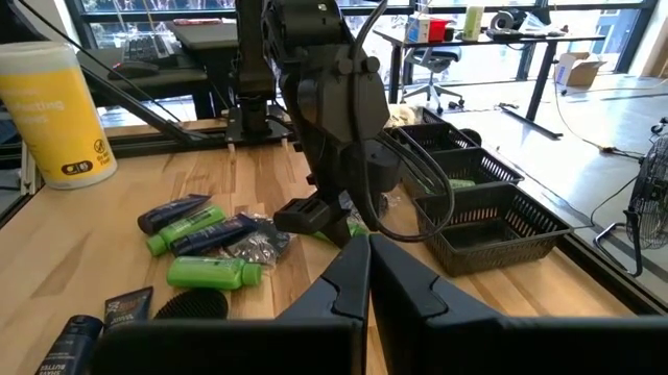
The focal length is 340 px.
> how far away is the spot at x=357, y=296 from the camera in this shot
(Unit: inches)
Looks like 2.6 in.
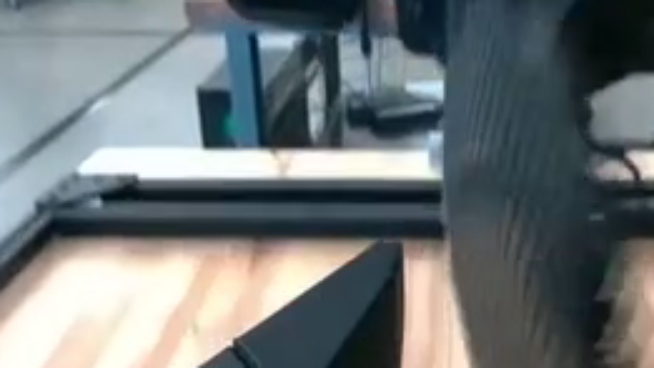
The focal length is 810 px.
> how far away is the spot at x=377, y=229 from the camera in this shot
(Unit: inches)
Looks like 25.1 in.
